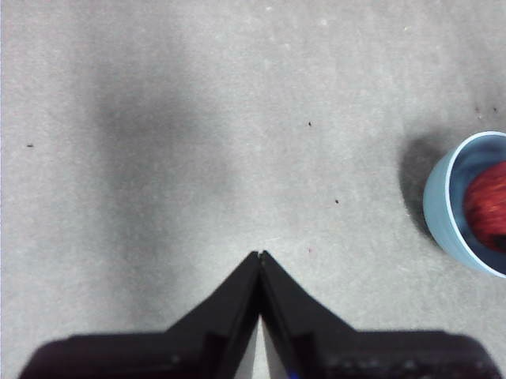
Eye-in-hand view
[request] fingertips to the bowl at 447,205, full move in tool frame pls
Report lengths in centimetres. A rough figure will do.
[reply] Right: 14 cm, down: 3 cm and forward: 14 cm
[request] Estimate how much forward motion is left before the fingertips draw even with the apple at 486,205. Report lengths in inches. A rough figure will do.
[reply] ~7 in
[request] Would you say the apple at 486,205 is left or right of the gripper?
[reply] Right
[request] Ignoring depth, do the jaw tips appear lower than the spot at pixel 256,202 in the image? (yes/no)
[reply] Yes
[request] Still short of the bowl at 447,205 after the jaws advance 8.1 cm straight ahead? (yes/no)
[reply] Yes
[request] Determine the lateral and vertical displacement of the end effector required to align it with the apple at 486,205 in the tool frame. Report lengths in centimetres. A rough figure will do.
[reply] Right: 19 cm and down: 5 cm
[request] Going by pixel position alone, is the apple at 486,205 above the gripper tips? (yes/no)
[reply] Yes
